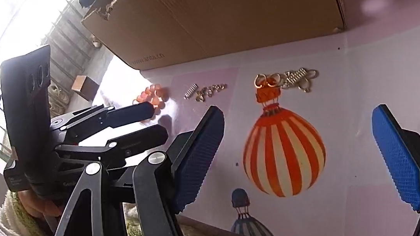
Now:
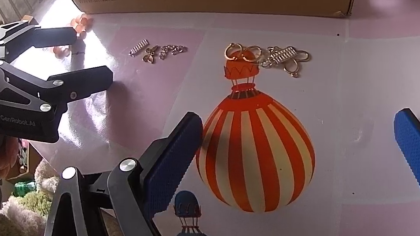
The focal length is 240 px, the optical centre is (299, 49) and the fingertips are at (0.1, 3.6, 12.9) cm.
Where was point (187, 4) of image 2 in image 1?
[219, 50]
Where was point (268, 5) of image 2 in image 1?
[278, 39]
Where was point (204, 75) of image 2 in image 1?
[242, 103]
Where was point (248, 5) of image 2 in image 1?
[264, 42]
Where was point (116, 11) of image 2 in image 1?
[166, 65]
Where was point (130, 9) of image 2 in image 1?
[177, 61]
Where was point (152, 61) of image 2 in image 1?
[203, 99]
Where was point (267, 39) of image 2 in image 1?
[285, 65]
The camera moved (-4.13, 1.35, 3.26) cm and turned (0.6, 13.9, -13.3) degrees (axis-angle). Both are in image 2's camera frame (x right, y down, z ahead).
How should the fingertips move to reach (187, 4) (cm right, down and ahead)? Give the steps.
Same point in image 1: (219, 50)
Lens distortion: too large to triangulate
Depth by eye ~ 17.5 cm
Right of the camera ~ -8.9 cm
Down from the camera ~ -3.6 cm
Offset = (right, down, depth) - fingertips = (-8.9, -3.6, 17.5) - (0.1, 3.6, 12.9) = (-9.0, -7.2, 4.6) cm
Would closing now pinch that exact spot? no
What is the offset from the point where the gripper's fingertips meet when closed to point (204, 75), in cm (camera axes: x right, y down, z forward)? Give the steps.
Same point in image 1: (242, 103)
Lens distortion: small
Without the rotation = (242, 103) rotated by (-0.6, -13.9, 13.3) degrees = (163, 88)
Parallax in x = 163 - 204 = -41 px
Pixels from centre = 163 - 299 = -136 px
Depth = (focal length * move right - pixels from centre * move ahead) / parallax = (240 * (-4.13) - (-136) * 3.26) / (-41) = (-991.2 - (-443.36)) / (-41) = -547.84 / (-41) = 13.4 cm
Right of the camera ~ -5.6 cm
Down from the camera ~ 1.5 cm
Offset = (right, down, depth) - fingertips = (-5.6, 1.5, 13.4) - (0.1, 3.6, 12.9) = (-5.7, -2.1, 0.5) cm
Would closing now pinch that exact spot? no
